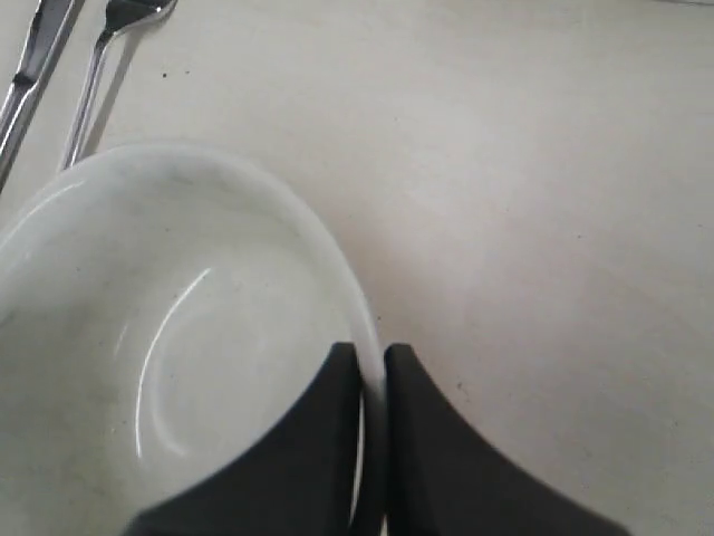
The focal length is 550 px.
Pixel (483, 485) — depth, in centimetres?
About 6.6 cm

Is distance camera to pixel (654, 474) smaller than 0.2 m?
Yep

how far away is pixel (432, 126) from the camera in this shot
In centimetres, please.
About 17.2 cm

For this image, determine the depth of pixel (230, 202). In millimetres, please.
About 147 mm

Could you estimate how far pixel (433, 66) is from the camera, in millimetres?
About 174 mm

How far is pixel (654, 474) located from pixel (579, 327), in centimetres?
About 4.3 cm

